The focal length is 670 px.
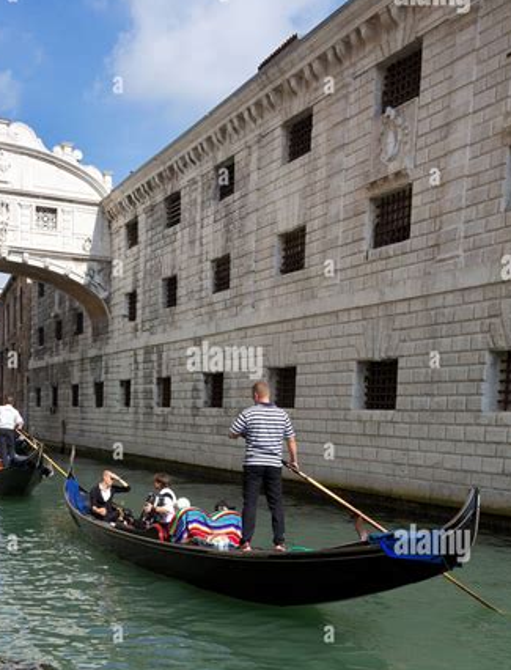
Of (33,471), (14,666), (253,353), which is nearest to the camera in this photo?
(14,666)

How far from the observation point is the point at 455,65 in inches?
368

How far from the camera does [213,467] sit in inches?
554

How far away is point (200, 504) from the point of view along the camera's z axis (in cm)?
1038

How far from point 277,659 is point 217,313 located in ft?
36.1

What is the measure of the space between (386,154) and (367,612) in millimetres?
7412

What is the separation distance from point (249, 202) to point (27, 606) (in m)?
10.3

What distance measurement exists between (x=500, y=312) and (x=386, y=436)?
2.55 meters

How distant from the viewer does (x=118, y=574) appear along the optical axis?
5.81m

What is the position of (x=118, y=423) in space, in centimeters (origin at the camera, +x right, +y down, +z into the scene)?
(-395, 257, 1893)

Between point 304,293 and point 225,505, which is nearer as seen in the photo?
point 225,505

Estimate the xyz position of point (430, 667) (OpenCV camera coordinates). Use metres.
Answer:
(1.03, 1.95, 3.81)

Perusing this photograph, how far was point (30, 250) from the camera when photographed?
1846 centimetres

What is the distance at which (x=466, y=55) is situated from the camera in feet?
30.2

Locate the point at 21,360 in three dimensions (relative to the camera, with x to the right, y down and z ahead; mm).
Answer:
(-10250, 1136, 28707)

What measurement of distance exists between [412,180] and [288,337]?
11.8 ft

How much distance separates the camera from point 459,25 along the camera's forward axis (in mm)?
9331

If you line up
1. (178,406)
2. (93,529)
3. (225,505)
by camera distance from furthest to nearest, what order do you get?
(178,406), (93,529), (225,505)

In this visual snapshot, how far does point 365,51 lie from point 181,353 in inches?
305

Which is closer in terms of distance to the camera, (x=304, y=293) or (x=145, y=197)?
(x=304, y=293)

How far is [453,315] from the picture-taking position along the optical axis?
8.86 m

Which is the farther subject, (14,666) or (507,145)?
(507,145)

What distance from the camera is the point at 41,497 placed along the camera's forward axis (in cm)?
1099
